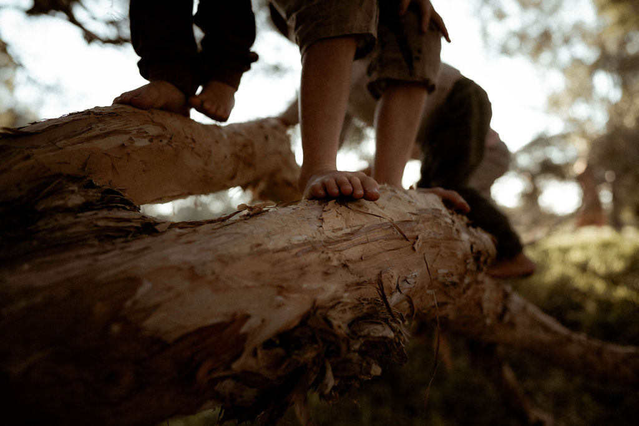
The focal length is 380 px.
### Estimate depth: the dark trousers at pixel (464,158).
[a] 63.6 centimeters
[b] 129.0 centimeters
a

